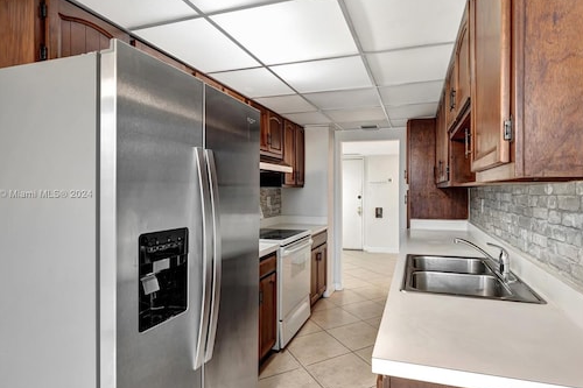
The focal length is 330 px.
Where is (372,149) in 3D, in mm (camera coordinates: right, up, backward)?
(1635, 884, -6576)

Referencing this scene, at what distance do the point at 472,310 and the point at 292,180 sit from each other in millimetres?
2931

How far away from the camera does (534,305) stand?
1.23 m

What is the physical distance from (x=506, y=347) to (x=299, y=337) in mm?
2407

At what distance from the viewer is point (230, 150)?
1.63m

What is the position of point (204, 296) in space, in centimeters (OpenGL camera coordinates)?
(-35, -42, -139)

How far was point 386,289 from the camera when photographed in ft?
14.5

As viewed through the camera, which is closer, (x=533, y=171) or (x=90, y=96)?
(x=533, y=171)

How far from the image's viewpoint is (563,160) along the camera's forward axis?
70cm

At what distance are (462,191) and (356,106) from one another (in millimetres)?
1501

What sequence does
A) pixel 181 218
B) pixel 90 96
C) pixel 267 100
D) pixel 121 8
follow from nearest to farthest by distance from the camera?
pixel 90 96, pixel 181 218, pixel 121 8, pixel 267 100

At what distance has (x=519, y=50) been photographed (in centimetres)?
74

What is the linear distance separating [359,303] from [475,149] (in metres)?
3.12

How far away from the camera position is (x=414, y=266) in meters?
2.14

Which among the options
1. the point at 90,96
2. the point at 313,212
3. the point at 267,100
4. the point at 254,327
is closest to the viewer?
the point at 90,96

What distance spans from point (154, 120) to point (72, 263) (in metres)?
0.53

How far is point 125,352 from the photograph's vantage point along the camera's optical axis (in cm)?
109

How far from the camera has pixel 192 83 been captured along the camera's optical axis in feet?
4.49

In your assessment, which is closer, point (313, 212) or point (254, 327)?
point (254, 327)

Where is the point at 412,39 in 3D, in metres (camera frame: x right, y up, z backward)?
(0.67, 0.85, -1.79)

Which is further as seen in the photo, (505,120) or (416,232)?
(416,232)

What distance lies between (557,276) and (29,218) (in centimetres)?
191

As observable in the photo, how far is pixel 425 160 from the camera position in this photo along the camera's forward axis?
3.61 metres
